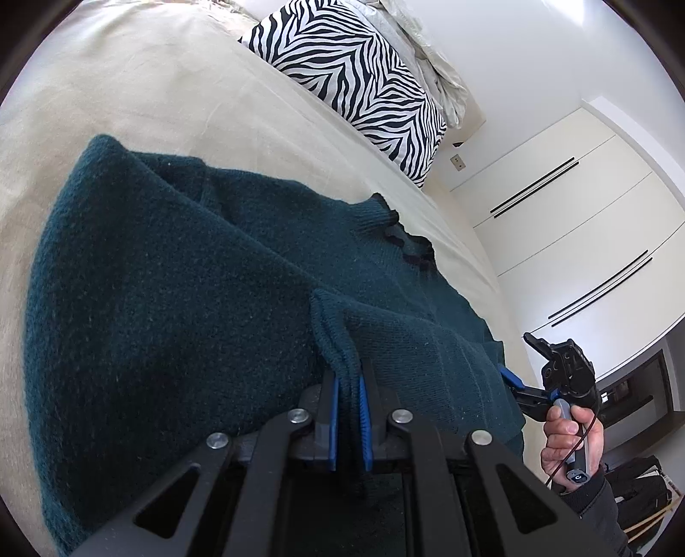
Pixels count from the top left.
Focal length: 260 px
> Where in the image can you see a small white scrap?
Not visible
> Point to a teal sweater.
[170, 300]
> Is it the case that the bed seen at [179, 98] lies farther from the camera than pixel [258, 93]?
No
